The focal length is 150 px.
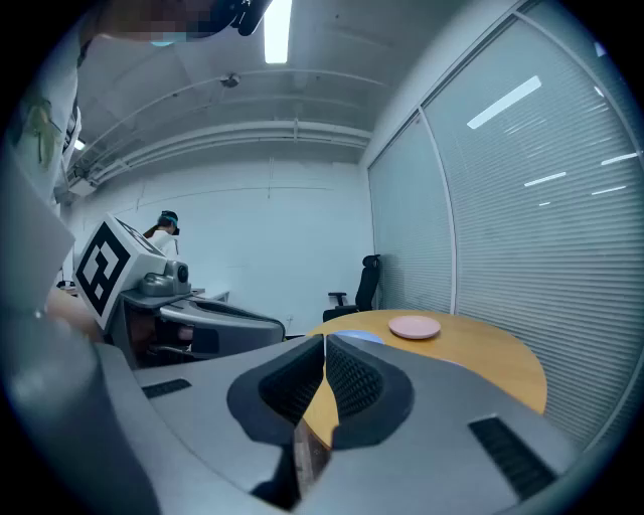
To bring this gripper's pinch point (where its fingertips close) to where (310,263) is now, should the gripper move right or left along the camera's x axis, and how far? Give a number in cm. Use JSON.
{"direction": "left", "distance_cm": 18.5}

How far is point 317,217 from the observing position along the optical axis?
2.154 metres

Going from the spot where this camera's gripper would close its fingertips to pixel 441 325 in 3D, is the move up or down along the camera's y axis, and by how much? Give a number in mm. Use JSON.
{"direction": "down", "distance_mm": 316}

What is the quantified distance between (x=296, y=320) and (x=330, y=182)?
211.8 cm

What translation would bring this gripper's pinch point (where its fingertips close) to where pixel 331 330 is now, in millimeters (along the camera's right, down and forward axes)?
(46, 333, 659)

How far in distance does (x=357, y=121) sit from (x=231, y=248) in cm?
279.4

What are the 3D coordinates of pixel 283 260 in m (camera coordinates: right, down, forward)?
(-0.561, 0.030, 2.046)

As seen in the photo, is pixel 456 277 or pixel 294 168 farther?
pixel 294 168

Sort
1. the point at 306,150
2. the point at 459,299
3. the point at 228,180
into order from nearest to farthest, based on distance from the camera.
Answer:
1. the point at 459,299
2. the point at 228,180
3. the point at 306,150

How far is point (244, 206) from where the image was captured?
77.62 inches

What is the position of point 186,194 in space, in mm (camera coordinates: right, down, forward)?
(-2110, -972, 1773)

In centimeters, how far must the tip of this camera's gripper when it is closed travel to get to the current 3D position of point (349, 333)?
66.4

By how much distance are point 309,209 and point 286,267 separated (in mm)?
882

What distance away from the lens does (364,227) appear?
2.173 metres

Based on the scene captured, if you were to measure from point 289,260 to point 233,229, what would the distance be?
895 mm

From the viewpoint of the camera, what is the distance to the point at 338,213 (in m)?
2.209

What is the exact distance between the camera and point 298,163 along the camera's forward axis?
7.067 ft

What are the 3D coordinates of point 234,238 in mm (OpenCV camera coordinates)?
(-1236, -263, 1933)

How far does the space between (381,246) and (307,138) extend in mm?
1819

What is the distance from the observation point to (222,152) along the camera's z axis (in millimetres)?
1904

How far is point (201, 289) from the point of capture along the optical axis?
66.33 inches

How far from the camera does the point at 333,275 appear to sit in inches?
84.68

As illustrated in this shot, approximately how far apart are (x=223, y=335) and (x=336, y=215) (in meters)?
2.231

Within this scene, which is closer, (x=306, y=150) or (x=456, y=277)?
(x=456, y=277)

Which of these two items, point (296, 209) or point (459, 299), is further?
point (296, 209)

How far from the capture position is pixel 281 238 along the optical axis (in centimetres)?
205.4

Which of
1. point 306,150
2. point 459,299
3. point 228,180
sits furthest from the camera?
point 306,150
